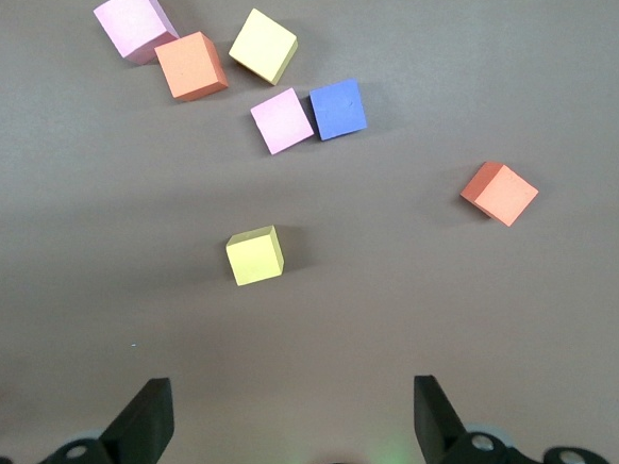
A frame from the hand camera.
Query: Is the light pink block at column 280, row 116 within 29 cm of the gripper's fingertips by straight-line distance?
Result: no
Query: In the frame, are the jaws right or left of the yellow block at column 263, row 47?
Result: right
Query: Hey, if I nudge the gripper 50 cm forward, are the fingertips going to end up short of the yellow block at column 263, row 47?
Result: no
